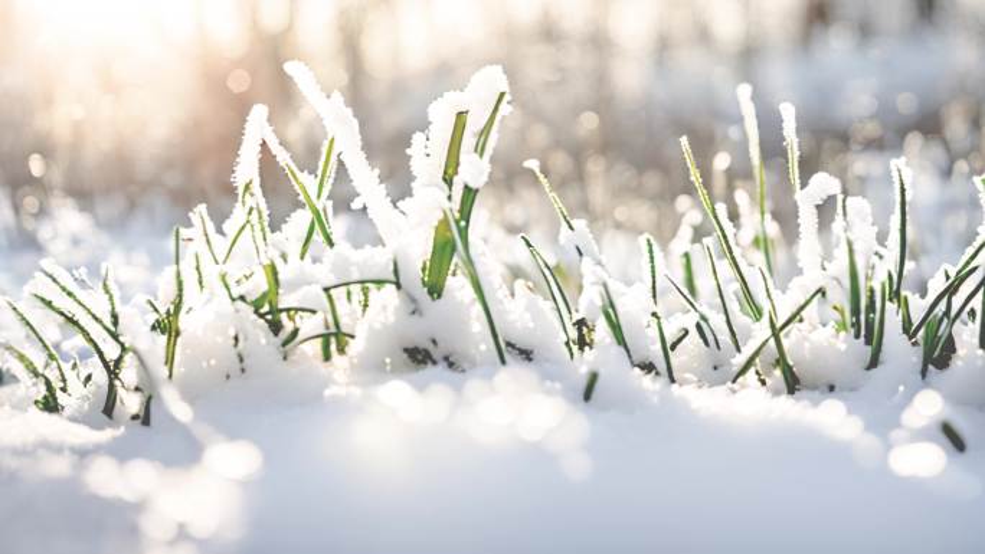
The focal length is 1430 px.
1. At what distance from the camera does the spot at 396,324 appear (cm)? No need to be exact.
35 centimetres
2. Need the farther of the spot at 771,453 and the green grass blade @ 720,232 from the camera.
the green grass blade @ 720,232
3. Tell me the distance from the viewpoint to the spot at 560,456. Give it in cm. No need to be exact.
30 centimetres
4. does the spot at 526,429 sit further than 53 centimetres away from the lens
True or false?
false
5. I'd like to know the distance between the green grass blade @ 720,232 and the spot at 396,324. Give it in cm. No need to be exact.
9 centimetres
